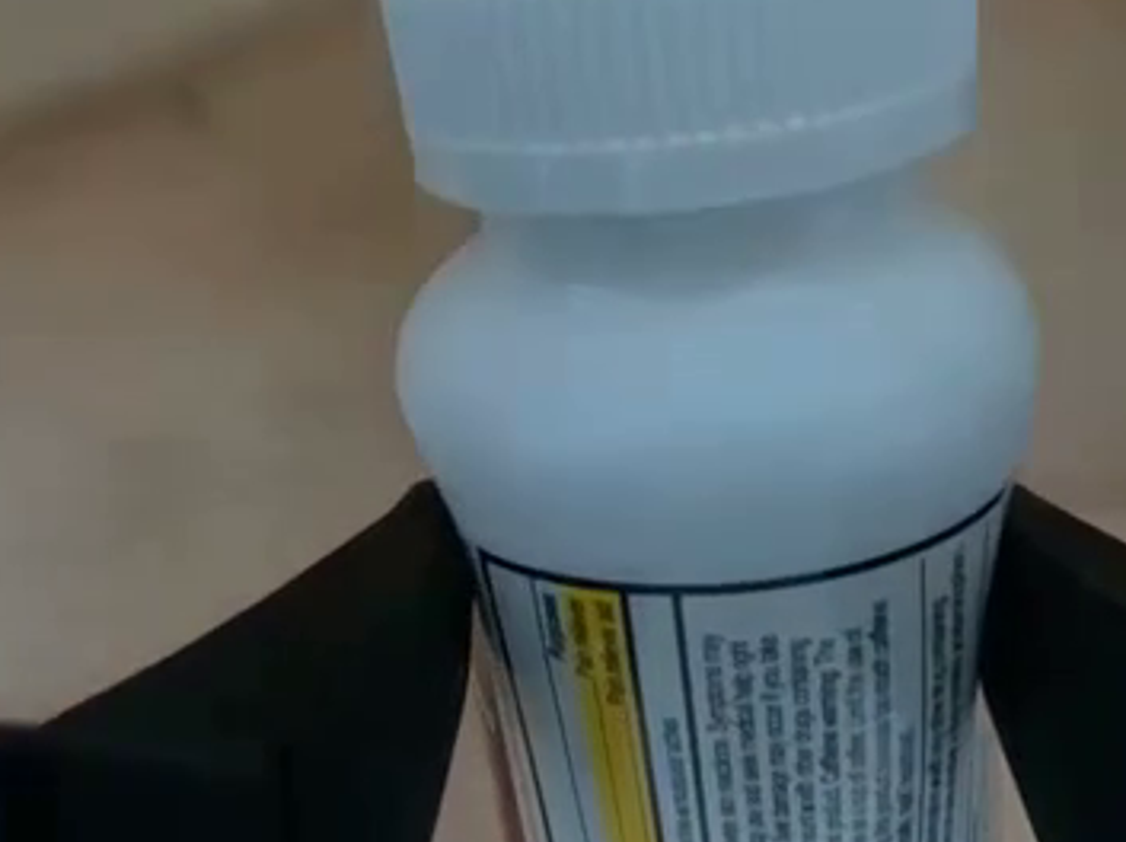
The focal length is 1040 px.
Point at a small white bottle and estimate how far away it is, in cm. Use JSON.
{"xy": [722, 336], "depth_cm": 7.5}
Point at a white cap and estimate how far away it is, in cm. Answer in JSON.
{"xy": [706, 62], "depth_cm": 6.8}
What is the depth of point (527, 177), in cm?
7.3
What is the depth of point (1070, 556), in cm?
8.4
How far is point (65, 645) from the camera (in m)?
0.186
